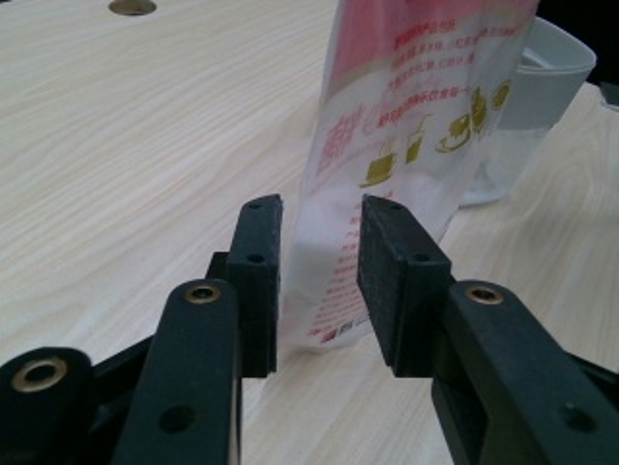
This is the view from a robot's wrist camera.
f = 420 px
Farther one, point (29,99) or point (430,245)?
The farther one is point (29,99).
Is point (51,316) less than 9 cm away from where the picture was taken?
No
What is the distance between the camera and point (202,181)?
About 27.8 cm.
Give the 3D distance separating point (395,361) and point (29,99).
Close to 34.6 cm.
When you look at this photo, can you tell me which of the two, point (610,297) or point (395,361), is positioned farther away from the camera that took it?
Point (610,297), by depth.
